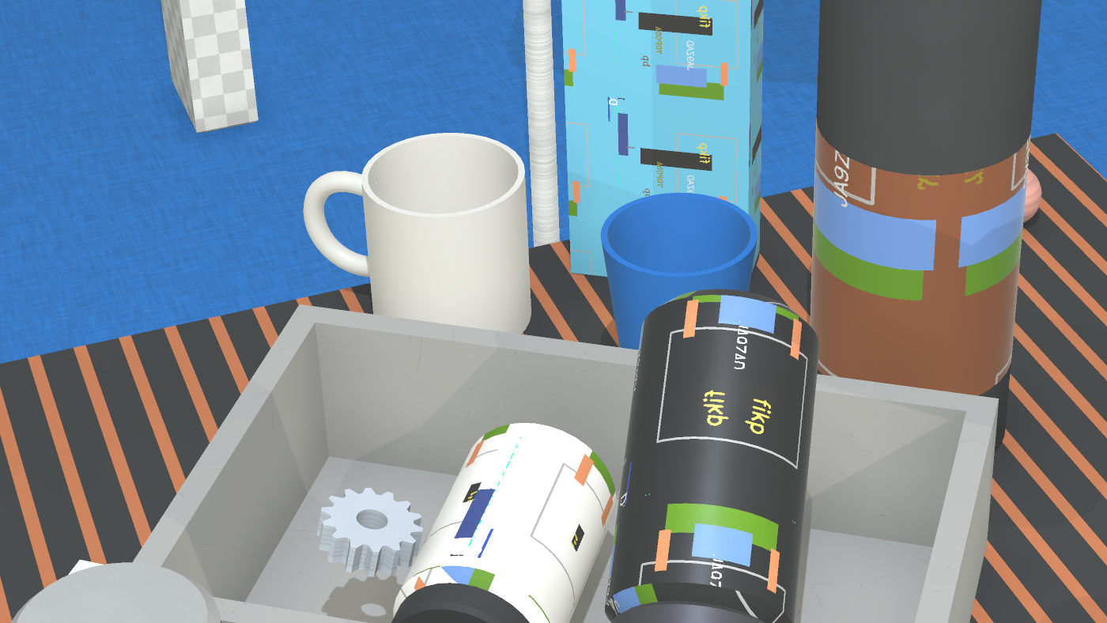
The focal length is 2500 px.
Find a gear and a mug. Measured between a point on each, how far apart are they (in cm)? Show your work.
Gear: at (369, 532), depth ≈ 95.9 cm
Mug: at (437, 249), depth ≈ 113.6 cm
Offset across the image ≈ 11.5 cm
Depth offset = 113.6 - 95.9 = 17.7 cm
Total distance = √(offset across the image² + depth offset²) = √(11.5² + 17.7²) = 21.1 cm
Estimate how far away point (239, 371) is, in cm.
116.8
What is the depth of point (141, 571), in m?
0.877
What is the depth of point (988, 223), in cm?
101.6
